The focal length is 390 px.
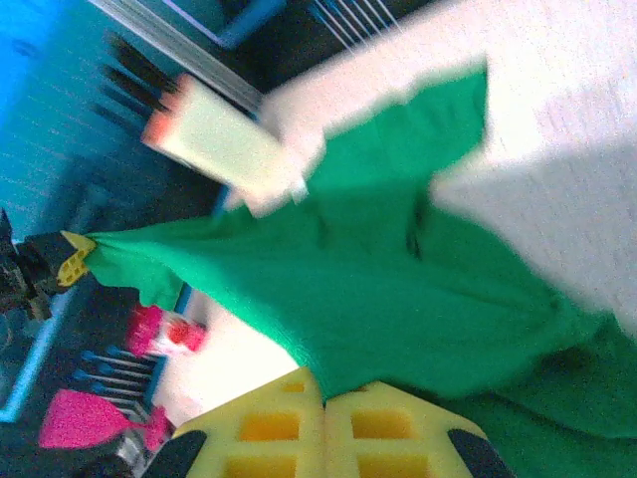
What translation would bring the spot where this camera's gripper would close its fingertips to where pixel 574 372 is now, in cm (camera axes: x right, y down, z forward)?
(16.4, 5.0, 15.7)

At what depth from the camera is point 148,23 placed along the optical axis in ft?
2.60

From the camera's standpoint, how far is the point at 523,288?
1.012 ft

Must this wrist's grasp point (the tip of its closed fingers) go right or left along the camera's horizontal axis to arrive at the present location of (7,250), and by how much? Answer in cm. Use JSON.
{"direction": "left", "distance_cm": 32.8}

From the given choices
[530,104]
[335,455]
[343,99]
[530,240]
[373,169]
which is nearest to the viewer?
[335,455]

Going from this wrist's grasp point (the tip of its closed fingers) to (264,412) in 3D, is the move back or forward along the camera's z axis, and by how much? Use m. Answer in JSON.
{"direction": "back", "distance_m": 0.022}

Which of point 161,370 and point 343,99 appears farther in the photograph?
point 161,370

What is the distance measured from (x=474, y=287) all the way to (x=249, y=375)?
1.191 feet

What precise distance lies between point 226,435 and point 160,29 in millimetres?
938

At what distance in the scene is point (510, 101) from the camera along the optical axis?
40.6 centimetres

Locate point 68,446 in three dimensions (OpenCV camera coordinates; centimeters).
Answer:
(-39.1, 31.6, 59.9)

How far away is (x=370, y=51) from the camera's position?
65.4 cm

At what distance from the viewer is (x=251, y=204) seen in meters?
0.76

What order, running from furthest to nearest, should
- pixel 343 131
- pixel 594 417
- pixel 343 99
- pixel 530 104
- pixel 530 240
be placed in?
1. pixel 343 99
2. pixel 343 131
3. pixel 530 104
4. pixel 530 240
5. pixel 594 417

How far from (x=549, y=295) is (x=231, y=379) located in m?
0.45

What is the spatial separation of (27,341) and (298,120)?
62.9cm

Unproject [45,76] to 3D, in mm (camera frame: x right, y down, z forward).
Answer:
(-496, -301, 695)

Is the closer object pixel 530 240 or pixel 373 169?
pixel 530 240

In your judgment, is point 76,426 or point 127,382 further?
point 127,382

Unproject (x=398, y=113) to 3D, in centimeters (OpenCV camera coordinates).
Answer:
(10.1, -16.7, 50.0)

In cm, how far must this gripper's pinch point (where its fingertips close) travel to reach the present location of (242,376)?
51.1

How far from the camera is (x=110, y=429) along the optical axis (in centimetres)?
63.4

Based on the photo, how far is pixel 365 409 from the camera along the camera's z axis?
0.230ft

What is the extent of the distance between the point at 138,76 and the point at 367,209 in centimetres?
42.9

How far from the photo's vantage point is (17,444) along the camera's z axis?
67.1 centimetres

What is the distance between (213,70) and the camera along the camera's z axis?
2.896ft

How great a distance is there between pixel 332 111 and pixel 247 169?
0.616ft
